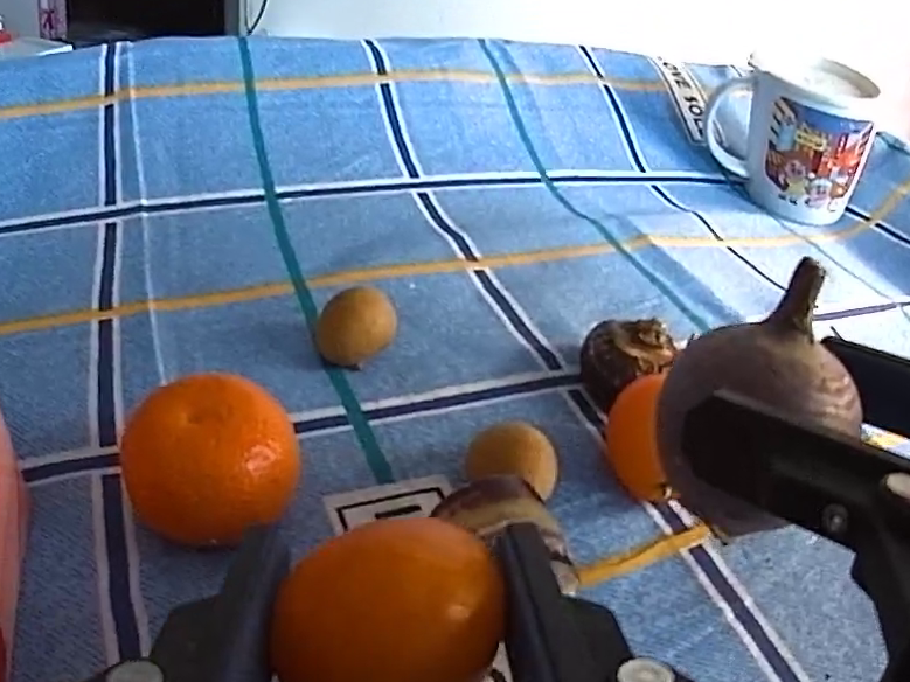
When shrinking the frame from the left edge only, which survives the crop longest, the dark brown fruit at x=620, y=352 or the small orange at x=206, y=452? the dark brown fruit
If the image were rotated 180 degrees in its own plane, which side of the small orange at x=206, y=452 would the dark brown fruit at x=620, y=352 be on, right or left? left
